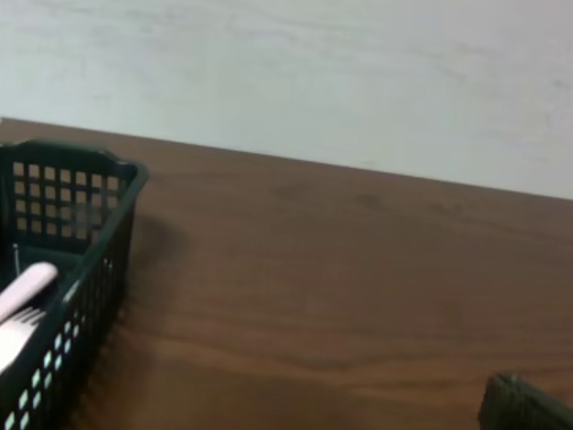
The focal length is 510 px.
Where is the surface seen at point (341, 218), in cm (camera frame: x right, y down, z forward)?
(5.3, 0.4, 51.5)

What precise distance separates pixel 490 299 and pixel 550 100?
0.264 meters

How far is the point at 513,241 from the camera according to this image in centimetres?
53.1

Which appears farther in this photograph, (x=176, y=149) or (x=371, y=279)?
(x=176, y=149)

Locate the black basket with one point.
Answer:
[59, 198]

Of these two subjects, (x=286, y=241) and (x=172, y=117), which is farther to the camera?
(x=172, y=117)

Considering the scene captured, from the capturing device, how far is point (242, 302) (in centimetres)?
38.2

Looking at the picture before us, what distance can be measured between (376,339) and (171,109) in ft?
1.181

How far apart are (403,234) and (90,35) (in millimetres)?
392

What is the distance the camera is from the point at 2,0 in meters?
0.525

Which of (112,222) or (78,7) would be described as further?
(78,7)

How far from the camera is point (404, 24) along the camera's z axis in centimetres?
53.6

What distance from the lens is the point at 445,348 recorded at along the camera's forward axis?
0.376 metres

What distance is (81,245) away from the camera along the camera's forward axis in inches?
15.23

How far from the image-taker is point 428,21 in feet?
1.754

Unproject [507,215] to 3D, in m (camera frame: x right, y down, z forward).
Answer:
(0.237, 0.001, 0.580)

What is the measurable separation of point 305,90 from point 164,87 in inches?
6.24

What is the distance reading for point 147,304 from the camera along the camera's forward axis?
36.2cm
